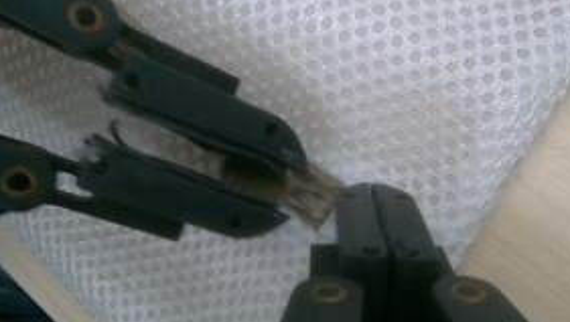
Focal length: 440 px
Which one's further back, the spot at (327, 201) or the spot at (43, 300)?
spot at (43, 300)
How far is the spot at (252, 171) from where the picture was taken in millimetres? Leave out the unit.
103
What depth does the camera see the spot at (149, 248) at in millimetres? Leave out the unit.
120
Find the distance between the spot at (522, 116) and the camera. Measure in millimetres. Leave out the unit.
98
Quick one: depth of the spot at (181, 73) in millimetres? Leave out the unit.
86
